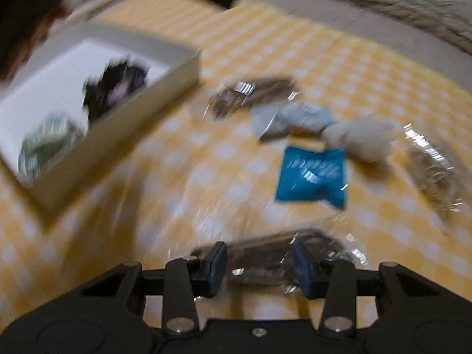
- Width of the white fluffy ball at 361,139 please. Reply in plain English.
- Somewhere near 1.8 inches.
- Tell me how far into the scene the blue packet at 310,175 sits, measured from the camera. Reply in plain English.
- The blue packet at 310,175 sits about 9.6 inches away.
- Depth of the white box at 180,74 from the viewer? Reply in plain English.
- About 12.0 inches.
